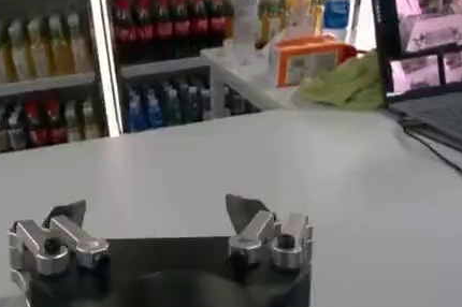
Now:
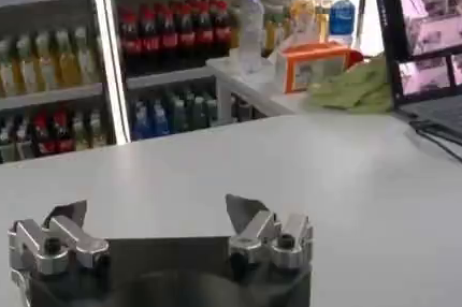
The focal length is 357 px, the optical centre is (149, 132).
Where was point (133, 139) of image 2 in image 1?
[126, 129]
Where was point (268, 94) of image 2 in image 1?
[260, 88]
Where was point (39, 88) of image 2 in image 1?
[30, 75]
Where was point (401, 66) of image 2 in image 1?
[392, 63]
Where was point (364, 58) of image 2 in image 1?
[358, 53]
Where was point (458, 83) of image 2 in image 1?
[448, 81]
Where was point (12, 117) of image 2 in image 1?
[3, 104]
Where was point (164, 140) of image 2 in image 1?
[158, 133]
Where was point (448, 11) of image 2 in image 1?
[442, 8]
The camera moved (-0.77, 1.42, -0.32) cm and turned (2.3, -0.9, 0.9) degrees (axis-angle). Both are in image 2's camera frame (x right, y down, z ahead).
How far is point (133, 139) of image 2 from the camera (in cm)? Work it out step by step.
In image 1: (126, 129)
Lens distortion: small
Without the rotation = (126, 129) rotated by (-2.3, 0.9, -0.9) degrees = (132, 144)
Disparity in y = 144 - 139 = 5 px, too small to triangulate
Depth by eye ≈ 140.0 cm
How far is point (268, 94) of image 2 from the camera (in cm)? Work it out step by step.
In image 1: (260, 88)
Lens distortion: small
Without the rotation = (260, 88) rotated by (-2.3, 0.9, -0.9) degrees = (265, 101)
Disparity in y = 101 - 94 = 7 px, too small to triangulate
Depth by eye ≈ 83.4 cm
